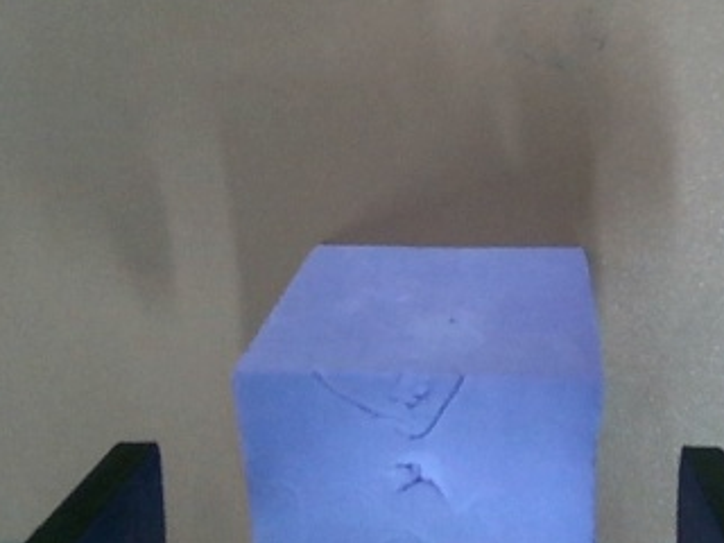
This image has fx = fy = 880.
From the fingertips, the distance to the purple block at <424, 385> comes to 4.1 cm.
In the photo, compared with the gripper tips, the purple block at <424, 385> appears higher.
